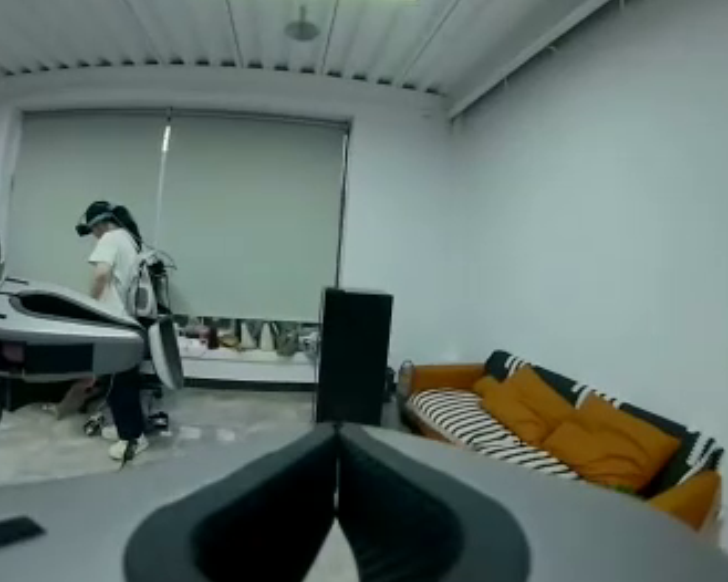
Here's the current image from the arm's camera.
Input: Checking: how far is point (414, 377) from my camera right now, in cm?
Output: 235.7 centimeters
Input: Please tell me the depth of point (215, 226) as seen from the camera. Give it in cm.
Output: 295.1 centimeters
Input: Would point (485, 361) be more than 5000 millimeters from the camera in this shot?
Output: nope
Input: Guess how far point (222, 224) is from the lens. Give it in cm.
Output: 296.4 centimeters
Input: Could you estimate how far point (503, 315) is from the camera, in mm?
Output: 2492 millimeters
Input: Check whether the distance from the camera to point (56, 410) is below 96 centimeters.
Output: nope
